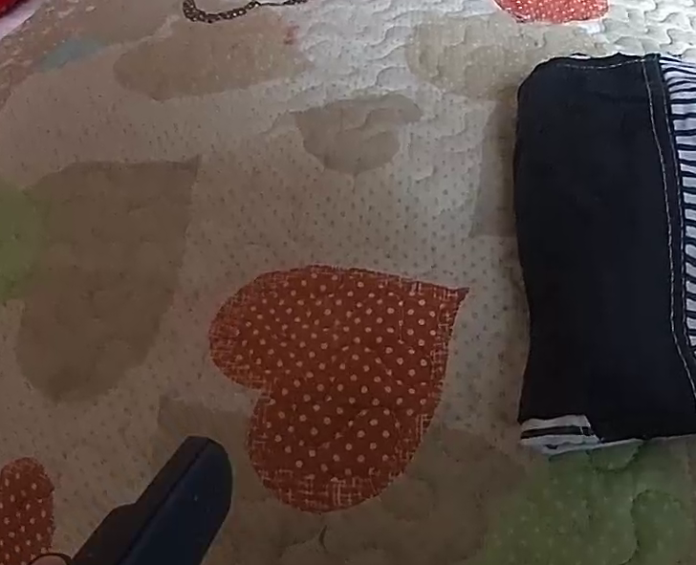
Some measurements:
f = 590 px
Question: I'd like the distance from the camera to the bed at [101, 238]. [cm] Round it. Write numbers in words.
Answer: twenty-four centimetres

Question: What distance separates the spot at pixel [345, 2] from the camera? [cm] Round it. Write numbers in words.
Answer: thirty-six centimetres

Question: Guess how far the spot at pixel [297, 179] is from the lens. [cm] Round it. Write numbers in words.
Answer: twenty-five centimetres

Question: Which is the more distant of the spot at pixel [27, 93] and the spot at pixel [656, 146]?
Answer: the spot at pixel [27, 93]

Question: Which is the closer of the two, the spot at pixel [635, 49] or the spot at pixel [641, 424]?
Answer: the spot at pixel [641, 424]

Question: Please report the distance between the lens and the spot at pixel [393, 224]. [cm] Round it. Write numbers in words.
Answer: twenty-three centimetres

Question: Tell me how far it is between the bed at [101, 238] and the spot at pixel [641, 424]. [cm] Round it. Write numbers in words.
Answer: twenty-two centimetres

